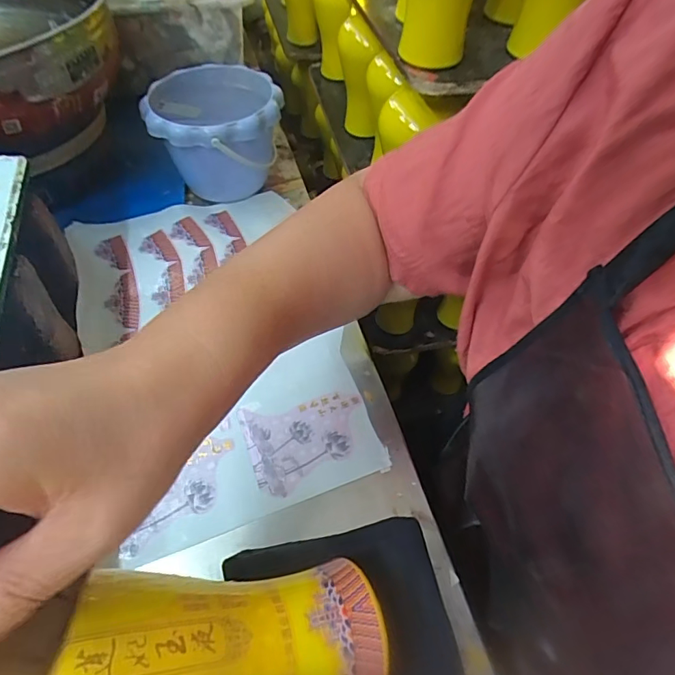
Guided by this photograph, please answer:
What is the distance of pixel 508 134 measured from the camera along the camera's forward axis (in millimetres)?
237

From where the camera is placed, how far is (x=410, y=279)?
1.084 feet

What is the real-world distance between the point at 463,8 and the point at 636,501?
0.49 m

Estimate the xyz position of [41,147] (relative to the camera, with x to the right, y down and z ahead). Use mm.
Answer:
(-315, -202, 511)

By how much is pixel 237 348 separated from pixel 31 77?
0.41 meters

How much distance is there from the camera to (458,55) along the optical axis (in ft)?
1.67

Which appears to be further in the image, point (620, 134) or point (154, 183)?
point (154, 183)

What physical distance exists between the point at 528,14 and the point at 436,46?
0.10 meters

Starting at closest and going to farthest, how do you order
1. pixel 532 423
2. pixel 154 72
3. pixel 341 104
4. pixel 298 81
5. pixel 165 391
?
pixel 165 391 < pixel 532 423 < pixel 154 72 < pixel 341 104 < pixel 298 81

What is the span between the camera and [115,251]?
1.829 ft

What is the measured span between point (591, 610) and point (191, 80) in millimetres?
669

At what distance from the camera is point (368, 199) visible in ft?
1.05

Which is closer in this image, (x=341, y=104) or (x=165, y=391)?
(x=165, y=391)

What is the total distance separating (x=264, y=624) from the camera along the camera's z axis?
21.7 centimetres

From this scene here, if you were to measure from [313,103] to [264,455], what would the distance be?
1.27m

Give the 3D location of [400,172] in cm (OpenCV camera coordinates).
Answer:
(3.9, -10.2, 30.0)

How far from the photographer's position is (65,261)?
0.46 metres

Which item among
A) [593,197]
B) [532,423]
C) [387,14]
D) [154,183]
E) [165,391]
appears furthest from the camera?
[154,183]

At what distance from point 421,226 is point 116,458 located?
0.21 metres

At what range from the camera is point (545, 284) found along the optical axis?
252 millimetres

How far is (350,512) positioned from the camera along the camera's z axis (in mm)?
379

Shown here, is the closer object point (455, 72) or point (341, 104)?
point (455, 72)

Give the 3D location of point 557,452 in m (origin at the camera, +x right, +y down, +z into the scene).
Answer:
(0.107, 0.056, 0.235)
